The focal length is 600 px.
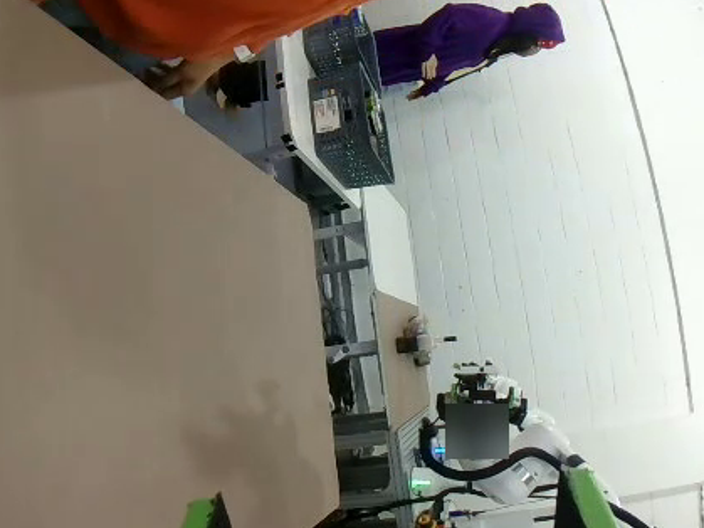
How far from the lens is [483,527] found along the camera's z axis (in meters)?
2.66

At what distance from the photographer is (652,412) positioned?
11.052ft

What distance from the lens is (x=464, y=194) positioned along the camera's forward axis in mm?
3999

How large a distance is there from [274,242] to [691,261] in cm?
332.3

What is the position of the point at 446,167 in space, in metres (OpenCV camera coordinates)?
(0.634, -0.664, 4.072)

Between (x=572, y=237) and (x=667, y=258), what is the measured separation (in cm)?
63.8

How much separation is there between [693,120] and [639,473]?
2.35 meters

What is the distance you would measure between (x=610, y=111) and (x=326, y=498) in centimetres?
356.0

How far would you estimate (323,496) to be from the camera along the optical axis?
3.380ft

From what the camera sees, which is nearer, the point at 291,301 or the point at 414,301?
the point at 291,301

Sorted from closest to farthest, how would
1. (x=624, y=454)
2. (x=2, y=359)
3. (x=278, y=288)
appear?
(x=2, y=359) < (x=278, y=288) < (x=624, y=454)

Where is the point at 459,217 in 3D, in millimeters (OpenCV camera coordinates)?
(710, -313, 3985)

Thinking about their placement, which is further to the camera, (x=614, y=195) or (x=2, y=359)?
(x=614, y=195)

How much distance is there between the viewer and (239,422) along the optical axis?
76.9cm

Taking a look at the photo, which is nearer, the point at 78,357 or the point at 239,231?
the point at 78,357

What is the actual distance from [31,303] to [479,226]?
12.035 feet

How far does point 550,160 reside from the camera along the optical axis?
3.84m

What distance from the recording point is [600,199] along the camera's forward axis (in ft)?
12.12

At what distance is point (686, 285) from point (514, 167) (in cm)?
135.8

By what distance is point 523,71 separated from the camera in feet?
13.10

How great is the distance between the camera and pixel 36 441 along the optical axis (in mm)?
411

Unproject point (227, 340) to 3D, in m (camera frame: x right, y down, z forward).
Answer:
(-0.162, 0.098, 0.774)

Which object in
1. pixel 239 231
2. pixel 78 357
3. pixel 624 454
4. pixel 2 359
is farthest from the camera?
pixel 624 454
